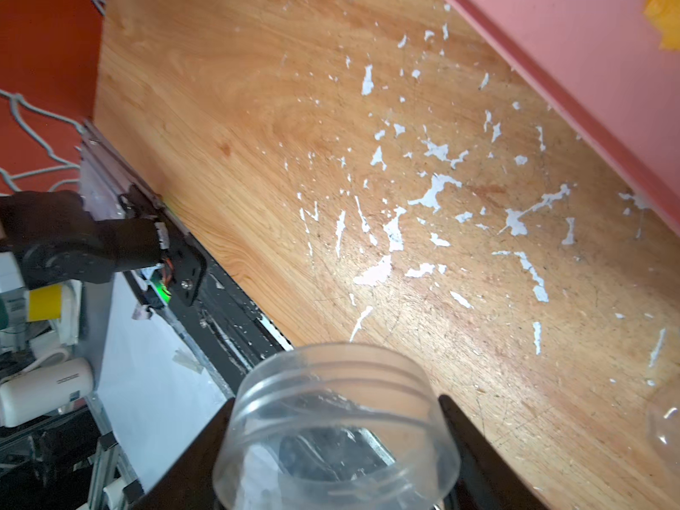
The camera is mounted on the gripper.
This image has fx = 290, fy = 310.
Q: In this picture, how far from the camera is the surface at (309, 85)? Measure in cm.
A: 24.4 cm from the camera.
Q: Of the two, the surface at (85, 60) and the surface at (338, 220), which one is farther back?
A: That would be the surface at (85, 60).
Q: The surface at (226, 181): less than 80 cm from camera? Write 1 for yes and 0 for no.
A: 1
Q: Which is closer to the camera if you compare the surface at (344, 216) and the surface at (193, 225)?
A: The surface at (344, 216) is closest.
